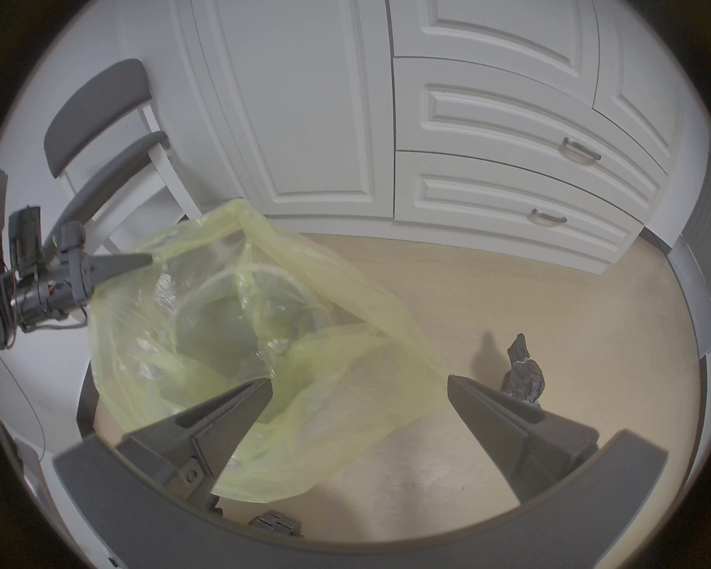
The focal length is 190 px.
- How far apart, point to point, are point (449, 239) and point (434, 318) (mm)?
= 246
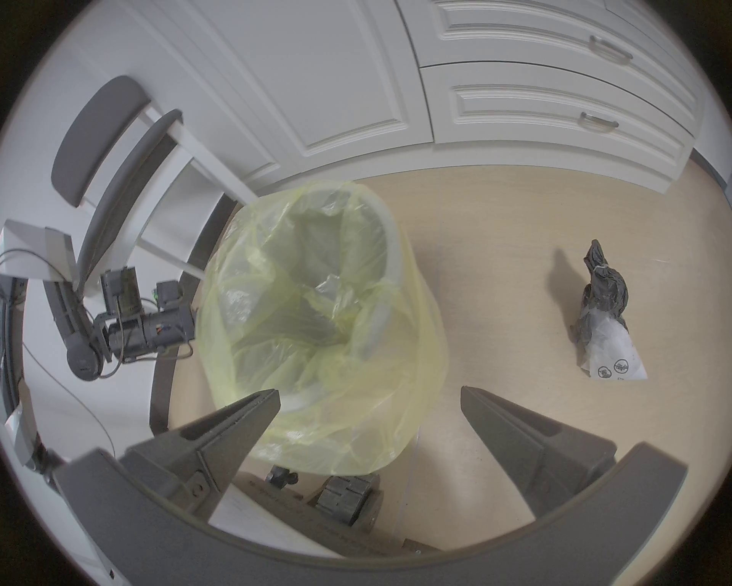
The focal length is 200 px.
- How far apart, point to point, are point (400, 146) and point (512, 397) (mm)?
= 576
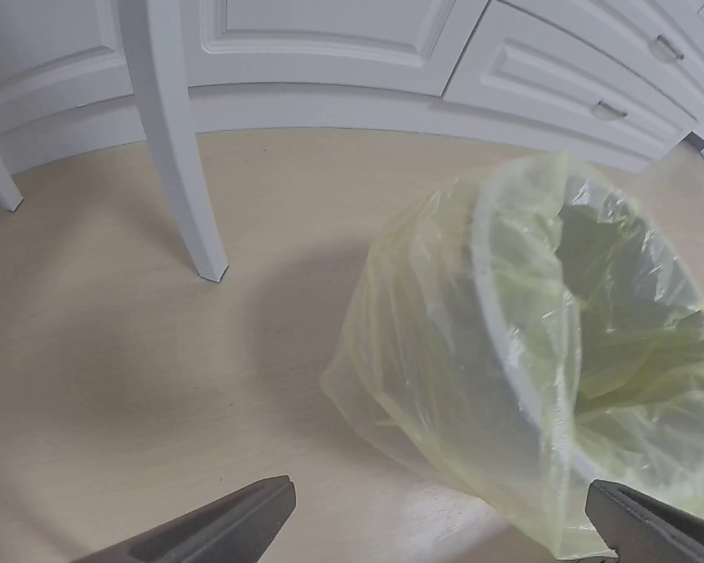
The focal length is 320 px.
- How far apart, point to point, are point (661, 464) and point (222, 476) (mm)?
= 346
